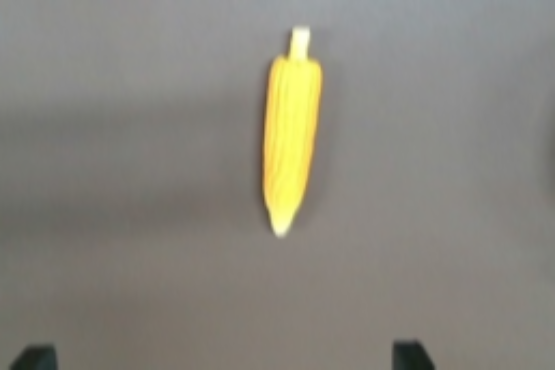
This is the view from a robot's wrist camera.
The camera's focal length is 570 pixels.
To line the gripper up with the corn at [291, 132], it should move 0.040 m to the right and 0.026 m up.
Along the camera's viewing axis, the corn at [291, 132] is 0.552 m out.
